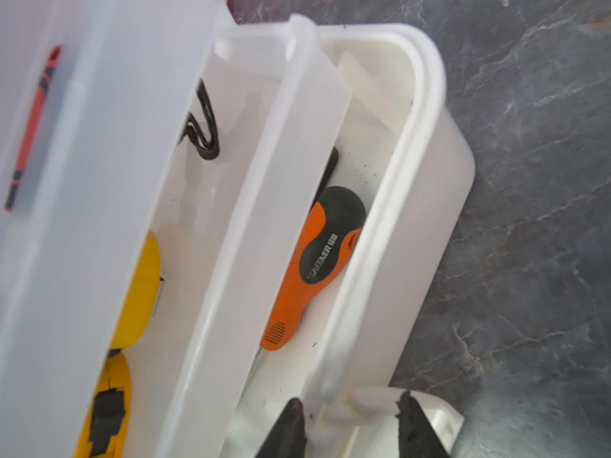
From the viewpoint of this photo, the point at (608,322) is 9.6 centimeters away.
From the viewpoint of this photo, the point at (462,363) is 12.9 centimeters away.
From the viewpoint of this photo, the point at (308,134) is 9.5 centimeters away.
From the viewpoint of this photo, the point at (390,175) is 8.7 centimeters away.
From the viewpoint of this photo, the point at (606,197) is 10.2 centimeters away.
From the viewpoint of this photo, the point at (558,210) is 11.2 centimeters away.
